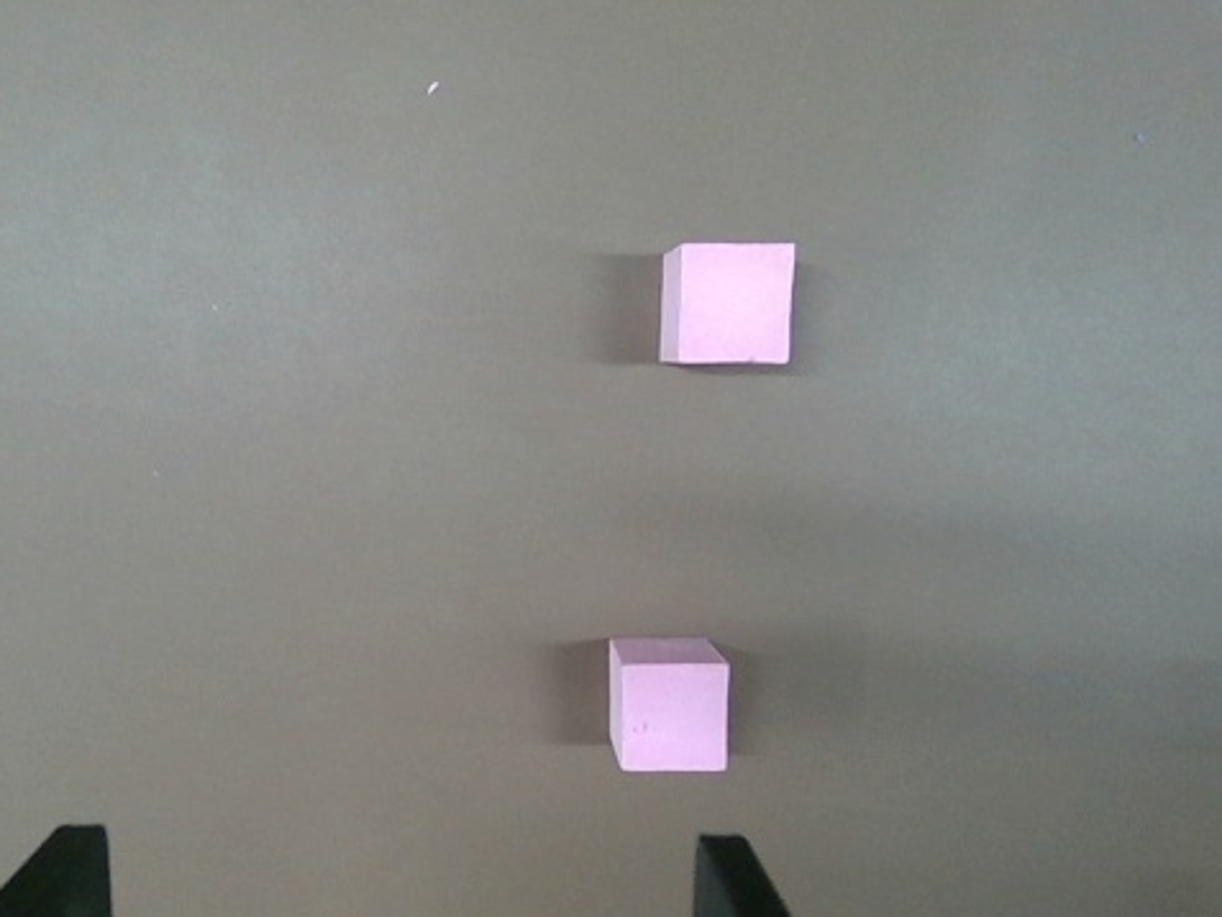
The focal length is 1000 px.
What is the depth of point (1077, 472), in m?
0.594
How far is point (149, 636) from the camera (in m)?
0.624
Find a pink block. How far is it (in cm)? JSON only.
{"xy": [728, 293], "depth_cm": 52.7}
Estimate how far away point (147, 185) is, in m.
0.585
